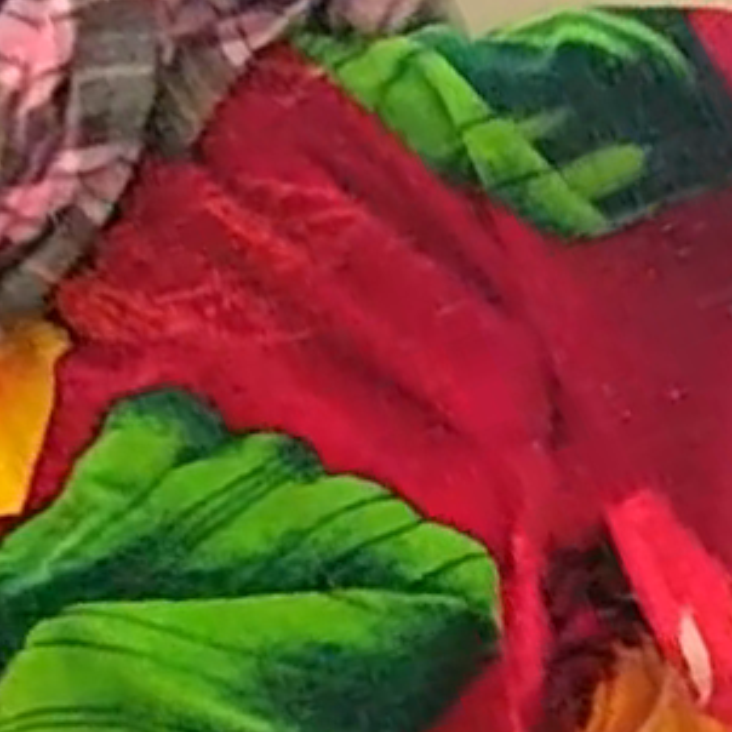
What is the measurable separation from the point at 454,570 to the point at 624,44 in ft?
0.687

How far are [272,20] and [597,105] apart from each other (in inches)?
5.10

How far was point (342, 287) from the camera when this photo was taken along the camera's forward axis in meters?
0.687

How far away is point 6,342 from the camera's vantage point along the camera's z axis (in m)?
0.650

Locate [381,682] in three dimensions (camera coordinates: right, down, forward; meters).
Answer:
(0.006, 0.108, 0.576)

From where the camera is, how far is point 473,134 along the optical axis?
657mm

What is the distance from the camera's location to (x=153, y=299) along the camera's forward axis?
681 millimetres

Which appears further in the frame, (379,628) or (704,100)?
(704,100)

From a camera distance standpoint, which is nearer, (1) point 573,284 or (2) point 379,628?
(2) point 379,628

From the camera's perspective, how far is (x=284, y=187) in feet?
2.209

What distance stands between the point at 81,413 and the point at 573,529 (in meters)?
0.208

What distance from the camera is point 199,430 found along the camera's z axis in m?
0.627

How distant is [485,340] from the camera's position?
0.707 metres

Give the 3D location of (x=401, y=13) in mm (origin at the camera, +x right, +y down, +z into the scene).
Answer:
(13, -136, 678)

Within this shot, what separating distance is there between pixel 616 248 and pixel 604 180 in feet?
0.103

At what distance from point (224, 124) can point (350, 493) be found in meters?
0.161

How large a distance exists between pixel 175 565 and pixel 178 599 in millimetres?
17

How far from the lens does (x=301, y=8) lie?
664 mm

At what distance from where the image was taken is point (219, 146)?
0.666 meters

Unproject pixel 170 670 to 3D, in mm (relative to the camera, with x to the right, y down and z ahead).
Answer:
(-68, 105, 579)
